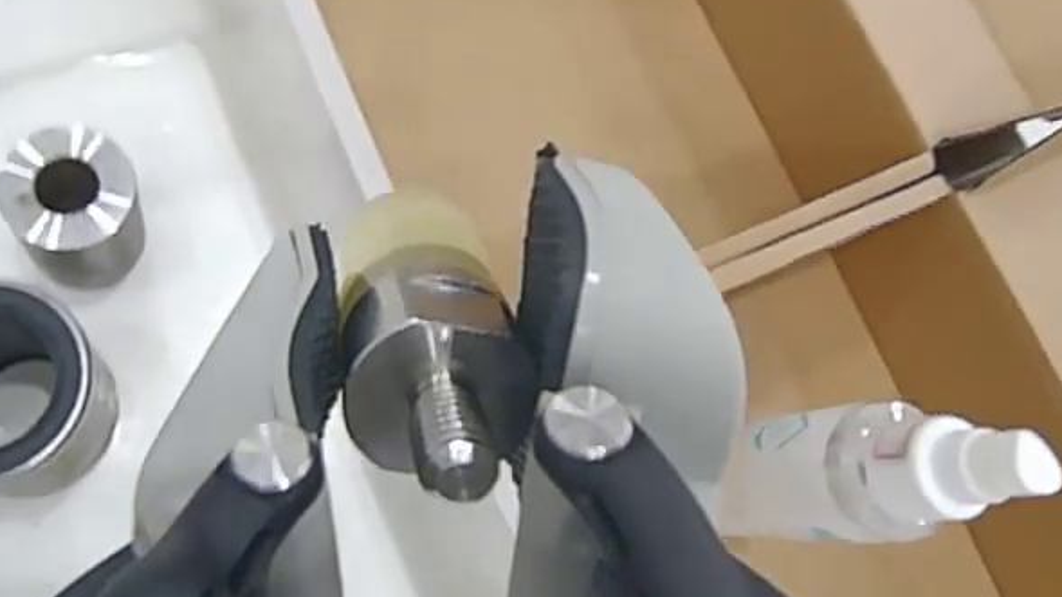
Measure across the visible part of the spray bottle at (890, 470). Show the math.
Physical span ≈ 3.8 cm
Edge pixels: (890, 401), (890, 540)
Apparent span = 540 − 401 = 139 px
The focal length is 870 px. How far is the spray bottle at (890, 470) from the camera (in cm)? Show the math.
Depth = focal length × physical span / apparent span = 870 × 3.8 / 139 = 23.8 cm
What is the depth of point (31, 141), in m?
0.249
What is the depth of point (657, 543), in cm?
7.9
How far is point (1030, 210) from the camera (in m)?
0.343
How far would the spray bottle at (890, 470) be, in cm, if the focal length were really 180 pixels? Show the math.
Depth = focal length × physical span / apparent span = 180 × 3.8 / 139 = 4.9 cm
